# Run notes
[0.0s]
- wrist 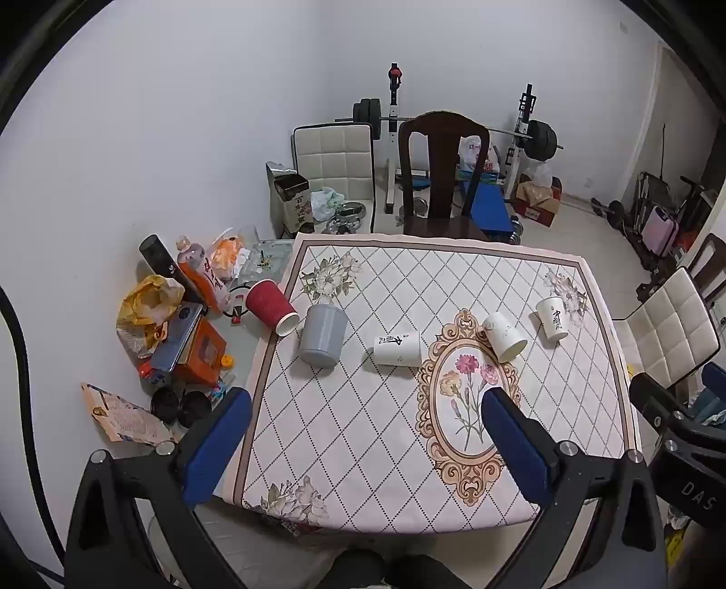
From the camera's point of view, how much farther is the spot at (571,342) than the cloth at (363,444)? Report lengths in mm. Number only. 81
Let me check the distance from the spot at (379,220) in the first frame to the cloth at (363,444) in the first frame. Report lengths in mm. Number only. 1698
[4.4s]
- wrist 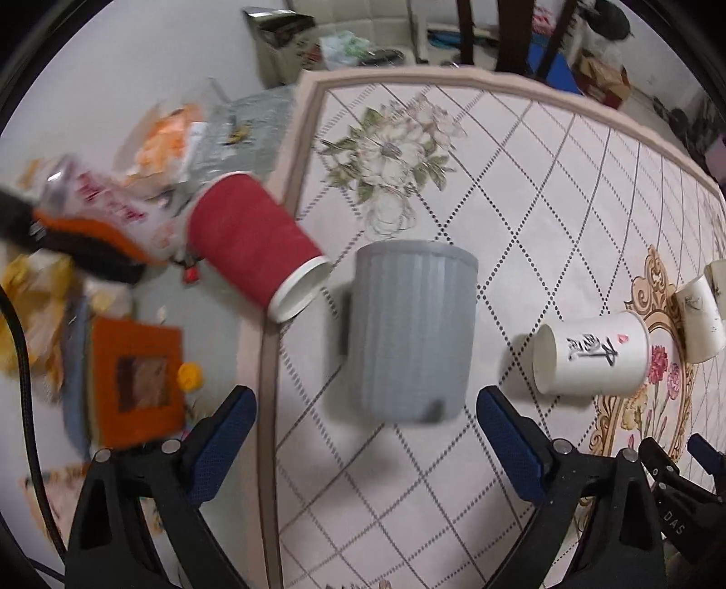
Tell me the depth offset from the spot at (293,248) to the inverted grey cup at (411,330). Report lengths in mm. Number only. -35
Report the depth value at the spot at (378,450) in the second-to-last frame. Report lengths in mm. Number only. 439
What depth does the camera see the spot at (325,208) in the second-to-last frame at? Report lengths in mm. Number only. 1238
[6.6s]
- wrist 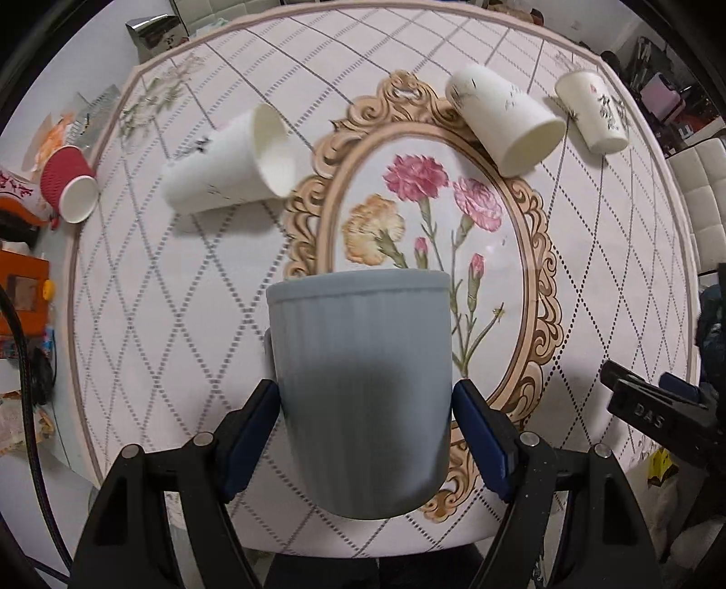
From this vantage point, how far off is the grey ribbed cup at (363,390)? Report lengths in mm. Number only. 88
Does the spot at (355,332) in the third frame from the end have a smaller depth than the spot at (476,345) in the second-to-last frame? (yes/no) no
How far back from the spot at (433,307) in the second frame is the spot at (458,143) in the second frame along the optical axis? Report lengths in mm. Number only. 87
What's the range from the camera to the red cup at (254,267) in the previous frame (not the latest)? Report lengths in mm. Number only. 179
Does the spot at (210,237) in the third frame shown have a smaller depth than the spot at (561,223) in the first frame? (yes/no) yes
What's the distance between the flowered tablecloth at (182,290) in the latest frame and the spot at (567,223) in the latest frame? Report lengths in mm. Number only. 333
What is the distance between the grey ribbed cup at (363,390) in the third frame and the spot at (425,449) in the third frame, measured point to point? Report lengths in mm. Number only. 36
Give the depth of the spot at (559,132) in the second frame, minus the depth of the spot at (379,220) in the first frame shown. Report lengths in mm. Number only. -1687
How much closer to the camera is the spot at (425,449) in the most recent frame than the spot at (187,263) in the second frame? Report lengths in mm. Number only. 162
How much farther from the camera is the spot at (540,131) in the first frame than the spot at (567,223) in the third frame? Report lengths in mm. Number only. 1189
